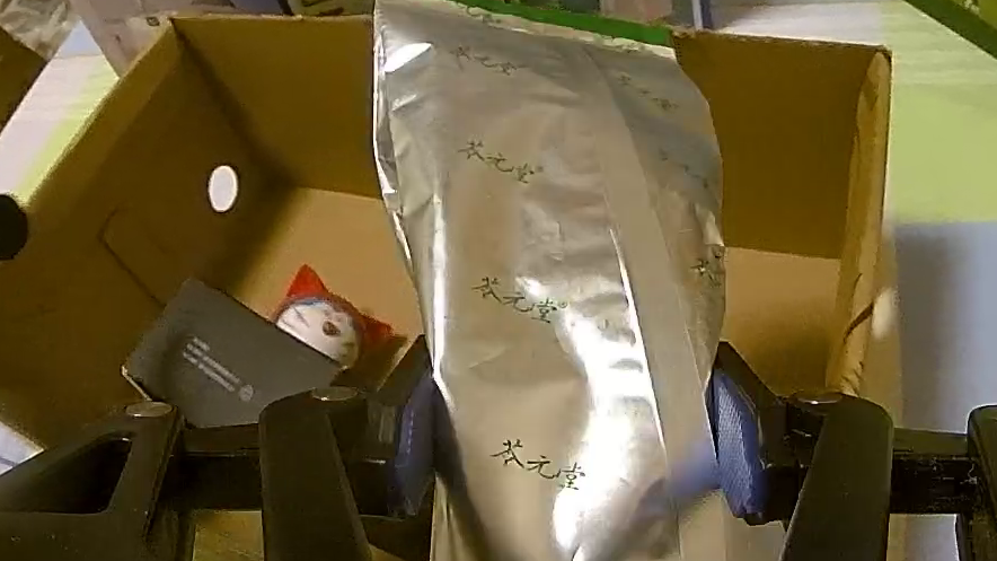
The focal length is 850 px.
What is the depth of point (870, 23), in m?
0.48
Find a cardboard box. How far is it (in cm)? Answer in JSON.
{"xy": [258, 96], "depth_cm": 40.8}
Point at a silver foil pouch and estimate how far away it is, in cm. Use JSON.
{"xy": [547, 163], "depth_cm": 14.2}
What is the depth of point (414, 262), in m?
0.14
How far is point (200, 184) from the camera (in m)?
0.41
